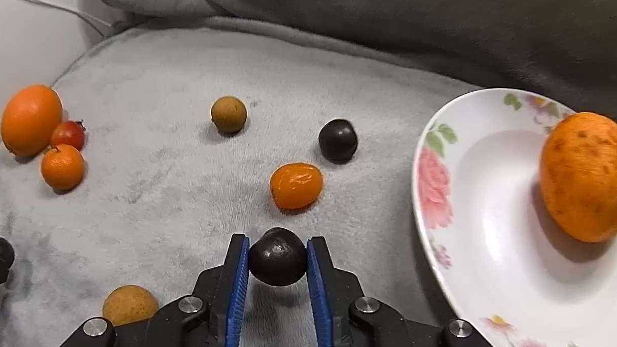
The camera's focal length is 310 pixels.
On the screen, to get to the dark purple round fruit at (278, 261), which vertical direction does the large orange at (33, 112) need to take? Answer: down
is the dark purple round fruit at (278, 261) less than 0.38 inches across Answer: no
I need the image direction: is the small orange fruit at (295, 185) up or down from the dark purple round fruit at (278, 261) in this shot? Answer: up
